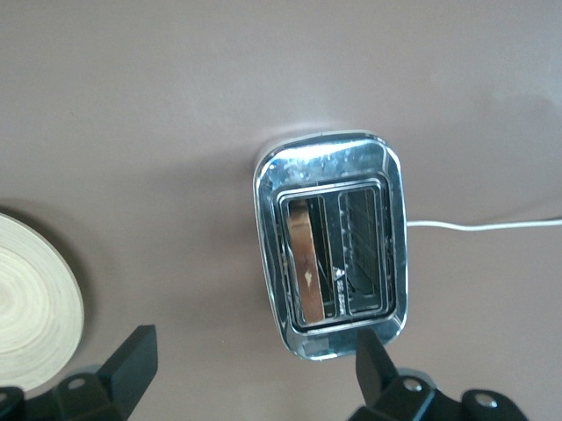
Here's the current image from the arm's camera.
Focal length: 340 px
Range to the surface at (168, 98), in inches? 19.0
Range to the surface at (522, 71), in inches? 20.2
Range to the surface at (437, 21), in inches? 19.2
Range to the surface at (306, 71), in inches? 19.3
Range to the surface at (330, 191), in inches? 13.5
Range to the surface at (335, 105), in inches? 19.8
